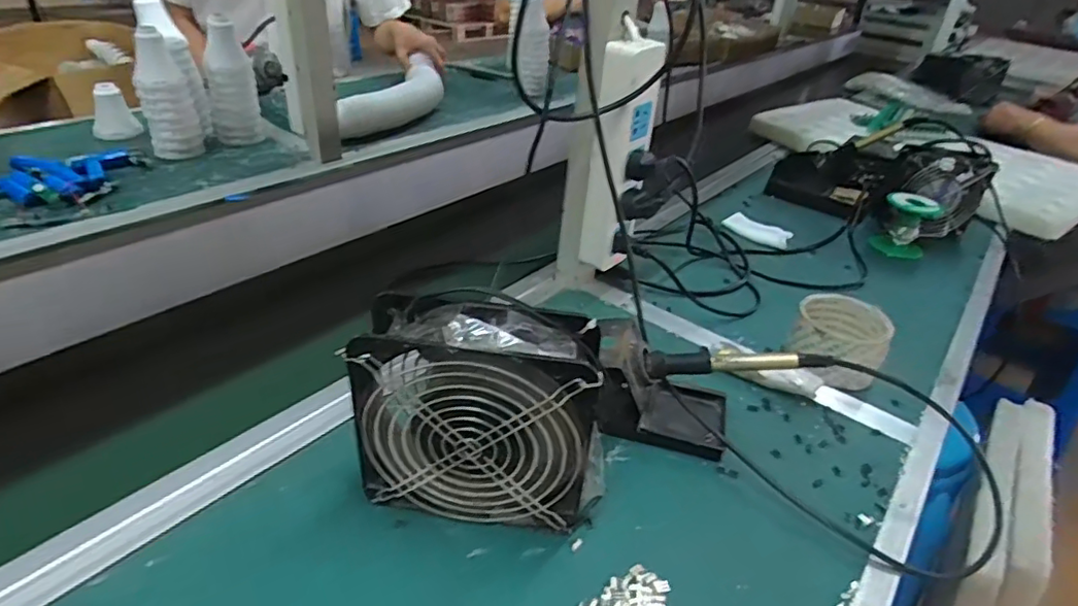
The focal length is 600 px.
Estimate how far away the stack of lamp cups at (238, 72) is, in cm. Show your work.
Opposite edges: (217, 14), (243, 146)
Actual size: about 21.0 cm
Size in the image = sqrt((243 - 217)^2 + (146 - 14)^2) = 135 px
Distance from the camera = focal length * actual size / size in the image = 600 * 21.0 / 135 = 93.3 cm
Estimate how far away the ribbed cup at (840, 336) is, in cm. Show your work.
Opposite edges: (795, 322), (886, 356)
Actual size: about 9.6 cm
Size in the image = sqrt((886 - 795)^2 + (356 - 322)^2) = 97 px
Distance from the camera = focal length * actual size / size in the image = 600 * 9.6 / 97 = 59.4 cm
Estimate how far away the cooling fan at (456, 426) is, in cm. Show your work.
Opposite edges: (348, 380), (603, 380)
Actual size: about 16.7 cm
Size in the image = 603 - 348 = 255 px
Distance from the camera = focal length * actual size / size in the image = 600 * 16.7 / 255 = 39.3 cm
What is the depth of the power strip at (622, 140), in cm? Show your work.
Opposite edges: (635, 40), (604, 271)
Actual size: about 22.9 cm
Size in the image = sqrt((635 - 604)^2 + (271 - 40)^2) = 233 px
Distance from the camera = focal length * actual size / size in the image = 600 * 22.9 / 233 = 59.0 cm
